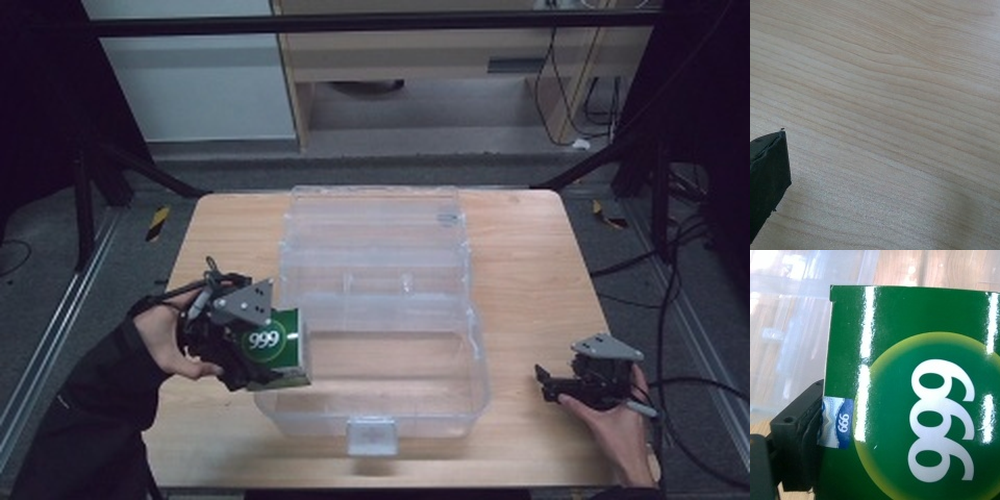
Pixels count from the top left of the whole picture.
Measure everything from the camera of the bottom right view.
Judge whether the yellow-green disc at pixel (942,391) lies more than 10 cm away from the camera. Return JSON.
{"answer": false}
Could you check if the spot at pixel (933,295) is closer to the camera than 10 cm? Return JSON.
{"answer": true}
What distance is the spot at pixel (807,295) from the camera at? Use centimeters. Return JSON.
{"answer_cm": 33.7}
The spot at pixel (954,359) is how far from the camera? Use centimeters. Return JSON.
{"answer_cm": 6.9}
